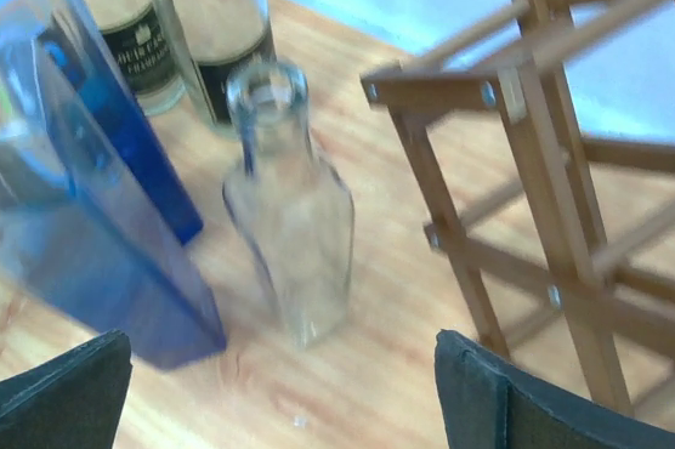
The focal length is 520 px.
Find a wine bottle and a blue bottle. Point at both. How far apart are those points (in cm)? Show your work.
Wine bottle: at (215, 23), depth ≈ 37.1 cm
Blue bottle: at (1, 174), depth ≈ 17.1 cm
Offset across the image ≈ 15.1 cm
Depth offset = 37.1 - 17.1 = 20.0 cm
Straight-line distance = √(offset across the image² + depth offset²) = √(15.1² + 20.0²) = 25.1 cm
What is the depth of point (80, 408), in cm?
11.4
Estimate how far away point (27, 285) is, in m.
0.229
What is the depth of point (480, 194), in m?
0.450
